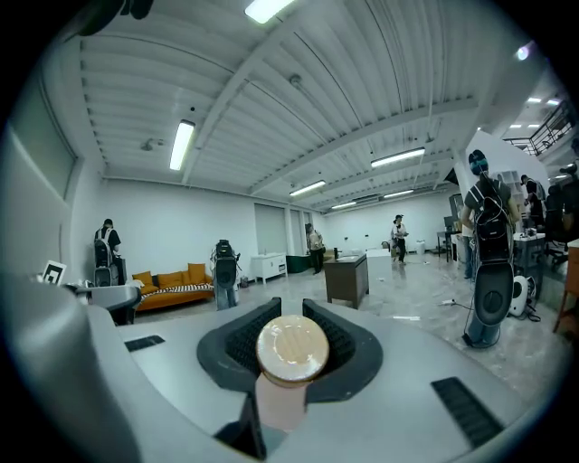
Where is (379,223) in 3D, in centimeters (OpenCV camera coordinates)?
(369.1, -34.8, 525.9)

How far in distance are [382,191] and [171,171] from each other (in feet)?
21.93

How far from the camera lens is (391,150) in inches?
98.49

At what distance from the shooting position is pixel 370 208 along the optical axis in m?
5.47

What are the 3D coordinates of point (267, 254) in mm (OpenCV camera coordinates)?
(-849, 751, 4438)

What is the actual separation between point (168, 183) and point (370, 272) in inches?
204.33

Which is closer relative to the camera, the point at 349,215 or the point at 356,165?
the point at 356,165

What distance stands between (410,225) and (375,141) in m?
4.32

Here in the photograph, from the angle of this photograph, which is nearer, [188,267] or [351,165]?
[188,267]

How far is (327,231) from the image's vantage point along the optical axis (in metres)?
6.39

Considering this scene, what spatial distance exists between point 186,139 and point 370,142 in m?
3.21

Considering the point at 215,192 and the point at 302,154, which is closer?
the point at 302,154

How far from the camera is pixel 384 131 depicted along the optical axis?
5.632ft

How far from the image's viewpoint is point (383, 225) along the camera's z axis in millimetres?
5177

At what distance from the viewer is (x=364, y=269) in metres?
2.05

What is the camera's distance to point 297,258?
4.79 meters

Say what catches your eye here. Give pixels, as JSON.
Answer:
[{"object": "small container", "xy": [291, 348]}]

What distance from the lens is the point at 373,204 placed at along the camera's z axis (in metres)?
5.33
